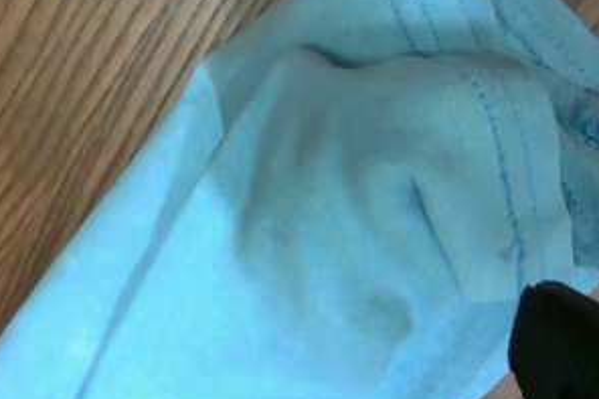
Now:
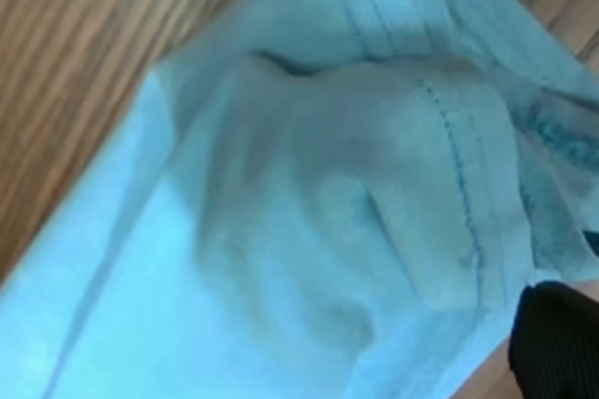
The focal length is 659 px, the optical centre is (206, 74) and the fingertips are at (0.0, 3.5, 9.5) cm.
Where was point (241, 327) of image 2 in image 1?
[282, 315]
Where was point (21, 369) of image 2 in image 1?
[64, 351]
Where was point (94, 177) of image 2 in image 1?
[142, 165]
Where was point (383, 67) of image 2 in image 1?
[429, 62]
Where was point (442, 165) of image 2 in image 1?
[486, 157]
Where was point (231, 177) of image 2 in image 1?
[278, 165]
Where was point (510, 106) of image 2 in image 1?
[555, 103]
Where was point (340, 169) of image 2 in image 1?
[386, 159]
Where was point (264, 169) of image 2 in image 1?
[310, 158]
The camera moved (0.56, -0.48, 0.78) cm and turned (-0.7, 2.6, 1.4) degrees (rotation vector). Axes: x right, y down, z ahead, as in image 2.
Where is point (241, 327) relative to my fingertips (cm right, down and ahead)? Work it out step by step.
Match in image 1: (282, 315)
Lens distortion: small
Without the rotation = (282, 315) rotated by (0.7, -2.6, -1.4) degrees = (257, 303)
Shift in y = 303 - 327 = -24 px
Pixels from centre = 303 - 74 = 229 px
Depth = (focal length * move down - pixels from centre * move ahead) / shift = (659 * (-0.48) - 229 * 0.78) / (-24) = (-316.32 - 178.62) / (-24) = -494.94 / (-24) = 20.6 cm
Right of the camera = (x - centre x) * depth / focal length = (241 - 206) * 20.6 / 659 = 1.1 cm
Down from the camera = (y - centre y) * depth / focal length = (327 - 74) * 20.6 / 659 = 7.9 cm
Offset = (right, down, depth) - fingertips = (1.1, 7.9, 20.6) - (0.0, 3.5, 9.5) = (1.1, 4.4, 11.1) cm
Would closing now pinch that exact spot? no
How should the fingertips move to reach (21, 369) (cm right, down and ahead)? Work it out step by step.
Match in image 1: (64, 351)
Lens distortion: small
Without the rotation = (64, 351) rotated by (0.7, -2.6, -1.4) degrees = (40, 348)
Shift in y = 348 - 369 = -21 px
Pixels from centre = 348 - 74 = 274 px
Depth = (focal length * move down - pixels from centre * move ahead) / shift = (659 * (-0.48) - 274 * 0.78) / (-21) = (-316.32 - 213.72) / (-21) = -530.04 / (-21) = 25.2 cm
Right of the camera ≈ -7.2 cm
Down from the camera ≈ 11.4 cm
Offset = (right, down, depth) - fingertips = (-7.2, 11.4, 25.2) - (0.0, 3.5, 9.5) = (-7.2, 7.9, 15.7) cm
Would closing now pinch that exact spot? no
